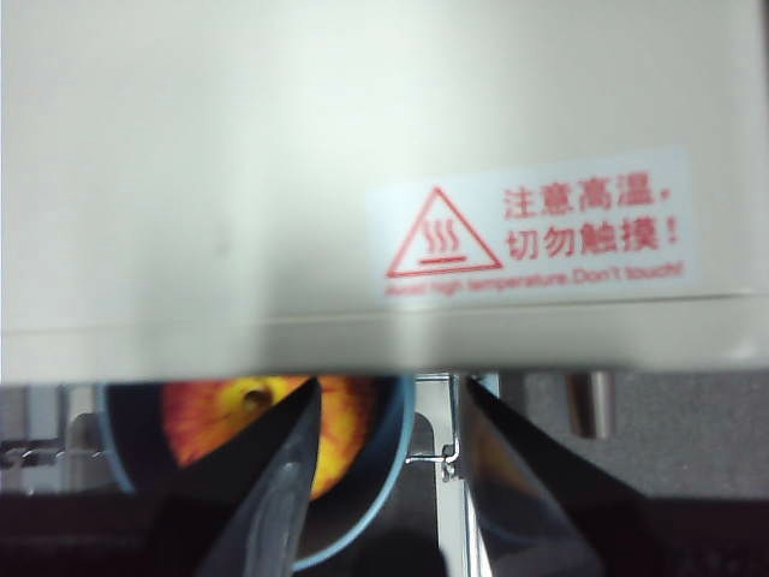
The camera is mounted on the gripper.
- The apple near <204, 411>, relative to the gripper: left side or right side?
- left
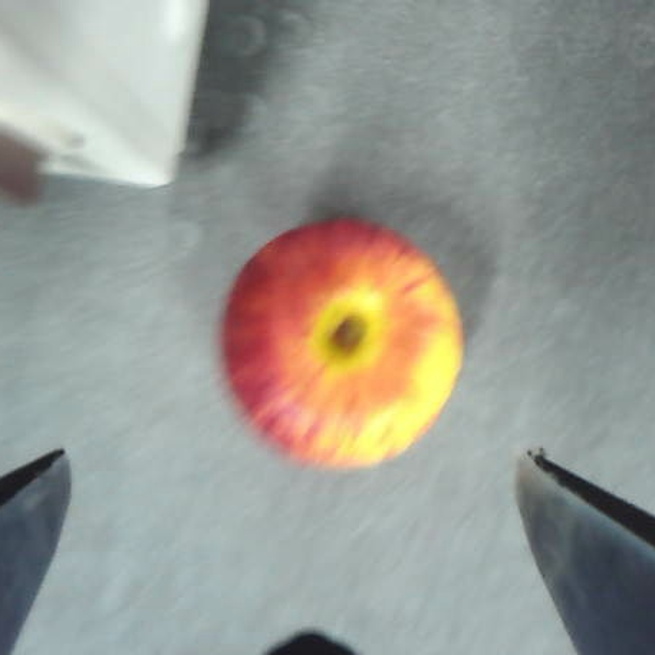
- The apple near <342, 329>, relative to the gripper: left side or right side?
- right
